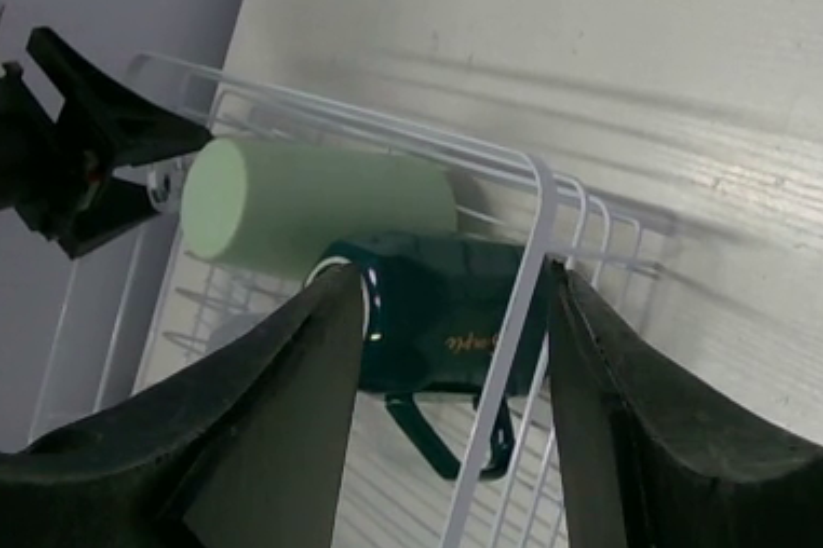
In the picture, would the pale green tumbler be moved right or left to get to the teal mug?
Answer: right
To get the pale green tumbler to the teal mug, which way does it have to go in the frame: down or up?
Answer: down
